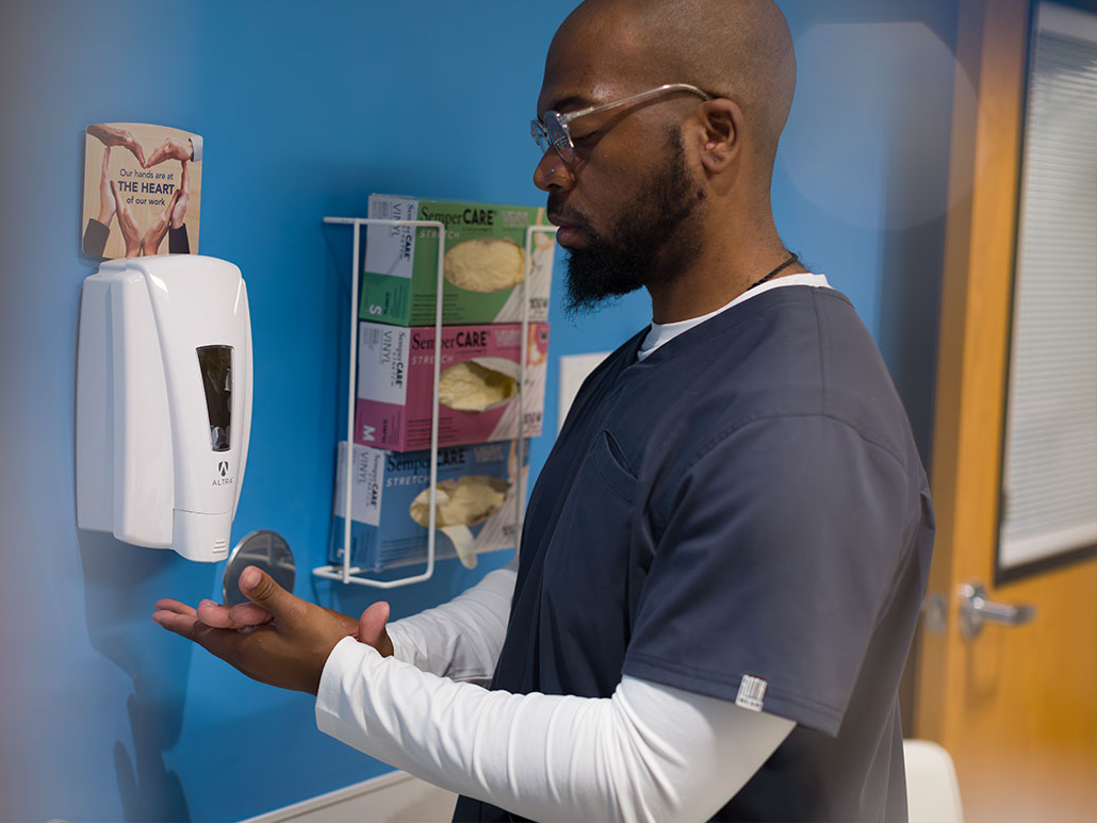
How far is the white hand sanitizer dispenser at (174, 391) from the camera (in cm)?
97.4
